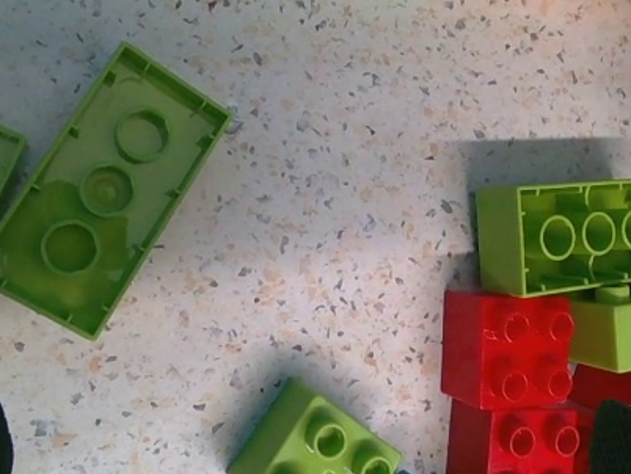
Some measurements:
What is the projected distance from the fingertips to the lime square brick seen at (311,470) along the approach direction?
Something like 39 mm.
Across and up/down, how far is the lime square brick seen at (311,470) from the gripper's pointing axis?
Go 3 mm right and 54 mm down.
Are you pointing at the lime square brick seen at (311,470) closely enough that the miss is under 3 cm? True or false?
False
